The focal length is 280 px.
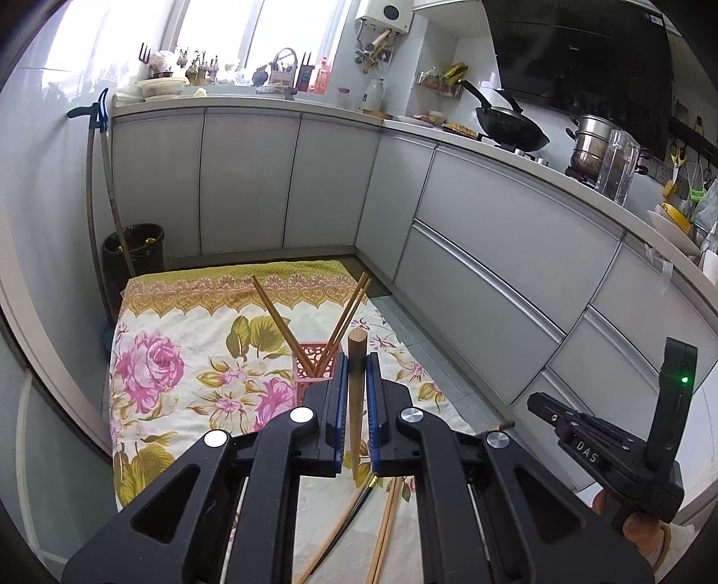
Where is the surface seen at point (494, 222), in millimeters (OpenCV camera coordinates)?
(421, -221, 768)

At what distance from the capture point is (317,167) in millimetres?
1146

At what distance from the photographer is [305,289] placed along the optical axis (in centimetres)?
67.8

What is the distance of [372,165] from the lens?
1.267 meters

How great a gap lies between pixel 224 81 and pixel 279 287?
4.570ft

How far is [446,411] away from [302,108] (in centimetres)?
115.4

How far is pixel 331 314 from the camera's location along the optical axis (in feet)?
2.064

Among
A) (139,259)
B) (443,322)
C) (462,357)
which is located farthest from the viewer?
(443,322)

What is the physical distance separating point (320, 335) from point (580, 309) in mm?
661

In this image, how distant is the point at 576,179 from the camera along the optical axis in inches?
25.38

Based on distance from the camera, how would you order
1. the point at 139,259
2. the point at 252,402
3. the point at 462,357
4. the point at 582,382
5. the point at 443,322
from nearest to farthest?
the point at 252,402 < the point at 582,382 < the point at 139,259 < the point at 462,357 < the point at 443,322

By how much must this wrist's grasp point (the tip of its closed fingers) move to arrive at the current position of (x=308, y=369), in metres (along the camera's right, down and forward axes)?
(-0.074, 0.078, 0.264)

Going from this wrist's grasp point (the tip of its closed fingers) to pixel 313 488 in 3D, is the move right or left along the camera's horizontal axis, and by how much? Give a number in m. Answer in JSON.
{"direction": "left", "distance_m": 0.062}

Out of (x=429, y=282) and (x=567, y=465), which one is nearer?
(x=567, y=465)

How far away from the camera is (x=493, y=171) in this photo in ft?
2.393

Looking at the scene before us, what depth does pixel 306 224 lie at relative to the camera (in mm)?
1307

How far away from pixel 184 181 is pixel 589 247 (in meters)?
1.377

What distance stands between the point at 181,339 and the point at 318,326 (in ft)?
0.954

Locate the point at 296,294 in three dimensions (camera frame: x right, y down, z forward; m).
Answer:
(-0.151, 0.001, 0.656)

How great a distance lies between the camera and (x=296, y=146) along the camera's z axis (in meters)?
1.040

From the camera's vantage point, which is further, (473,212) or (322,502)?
(473,212)

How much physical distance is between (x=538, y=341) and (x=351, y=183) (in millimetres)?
1063

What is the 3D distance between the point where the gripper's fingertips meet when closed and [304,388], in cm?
26.5

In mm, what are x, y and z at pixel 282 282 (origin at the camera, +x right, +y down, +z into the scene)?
(-193, -28, 676)

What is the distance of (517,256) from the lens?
0.714m

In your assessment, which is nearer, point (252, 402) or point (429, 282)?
point (252, 402)

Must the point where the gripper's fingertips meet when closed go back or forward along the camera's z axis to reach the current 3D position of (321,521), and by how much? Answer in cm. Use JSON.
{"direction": "forward", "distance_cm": 13.7}
